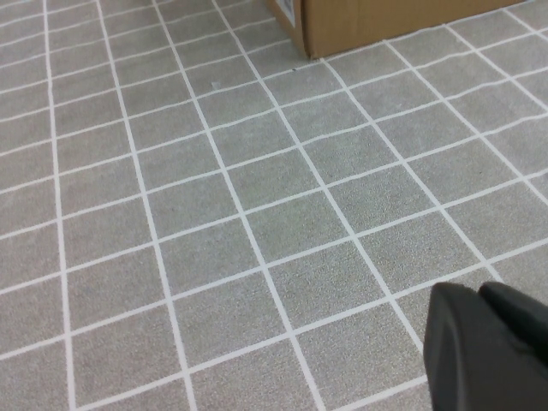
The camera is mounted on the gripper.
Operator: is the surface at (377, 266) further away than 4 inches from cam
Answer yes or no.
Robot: yes
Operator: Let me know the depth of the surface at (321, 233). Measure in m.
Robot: Looks like 0.270 metres.
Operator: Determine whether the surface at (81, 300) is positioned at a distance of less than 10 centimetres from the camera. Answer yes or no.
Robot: no
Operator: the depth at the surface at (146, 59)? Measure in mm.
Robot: It's about 403 millimetres away.
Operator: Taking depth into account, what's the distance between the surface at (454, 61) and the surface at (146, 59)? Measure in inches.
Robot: Close to 8.9 inches.
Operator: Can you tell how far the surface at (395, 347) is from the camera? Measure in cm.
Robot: About 22.4 centimetres from the camera.
